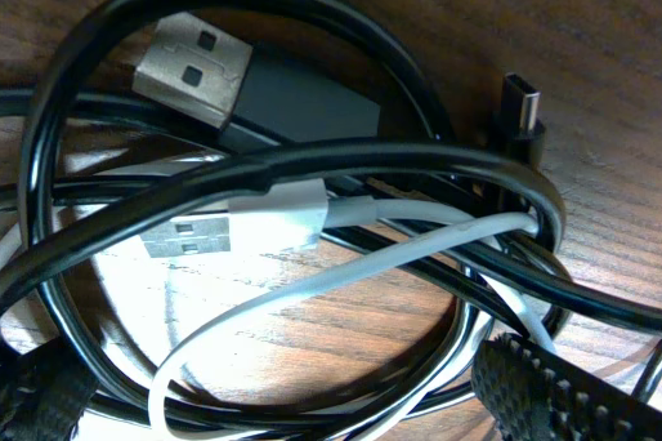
On the wrist camera, does the arm need to shift up or down to be pointed dead at the black USB plug near (220, 81)? up
On the wrist camera, does the arm need to shift up or down to be pointed dead at the small black plug near (523, 112)? up
Where's the small black plug near (523, 112) relative to the claw, left or right? right
Looking at the image, how far left or right of the fingertips is the black USB plug near (220, 81)? Measure in millimetres. Use signs: + is left. 9
